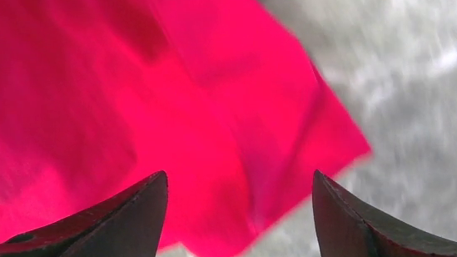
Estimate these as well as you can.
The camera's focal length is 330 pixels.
In which direction and by how much should the end effector translate sideways to align with the red cloth @ (132,59)?
Answer:
62 mm to the left
Tell me the distance from the camera to the red cloth @ (132,59).
Answer:
around 188 mm
